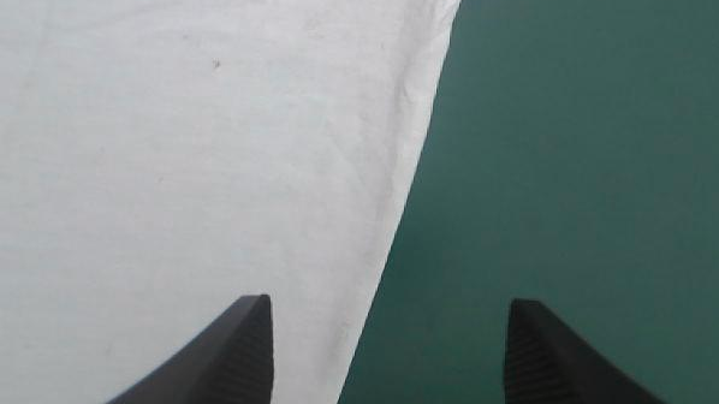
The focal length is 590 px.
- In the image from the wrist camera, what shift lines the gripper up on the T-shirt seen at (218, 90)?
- Go 0.069 meters to the left and 0.023 meters up.
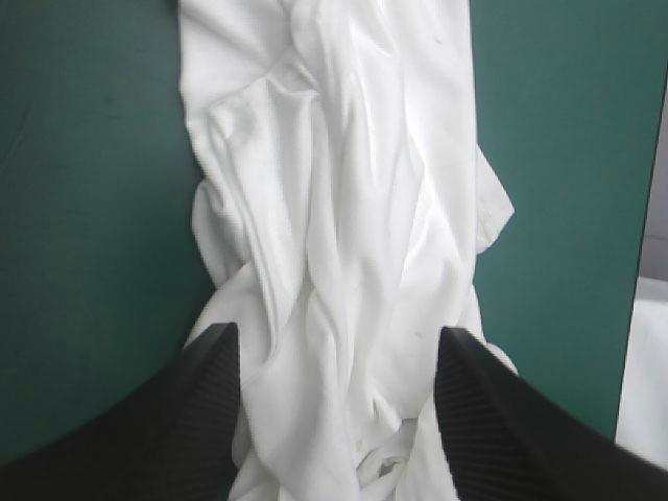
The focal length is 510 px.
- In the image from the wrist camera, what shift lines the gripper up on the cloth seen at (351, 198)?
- Go 0.007 meters to the right and 0.001 meters up.
